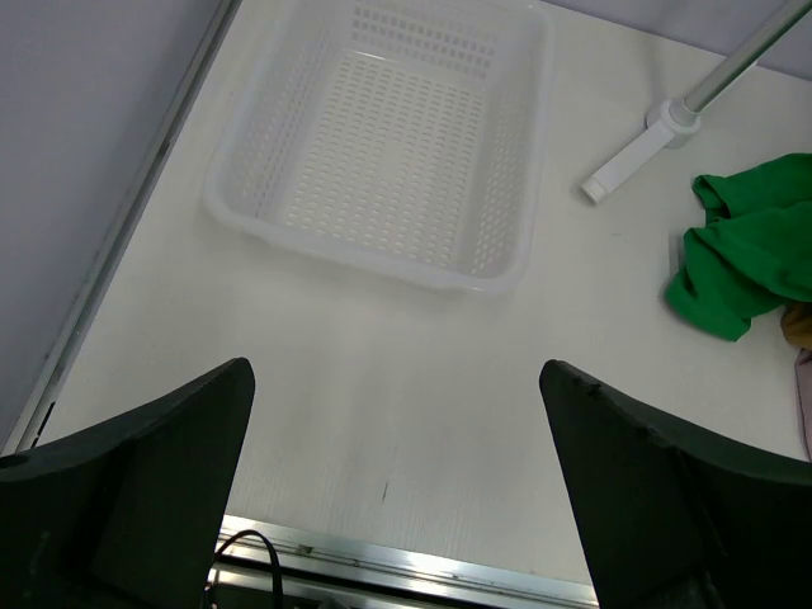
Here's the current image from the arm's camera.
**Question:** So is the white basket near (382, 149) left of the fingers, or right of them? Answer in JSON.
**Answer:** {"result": "left"}

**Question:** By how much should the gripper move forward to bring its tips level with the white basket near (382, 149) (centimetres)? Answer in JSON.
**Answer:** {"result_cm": 40.3}

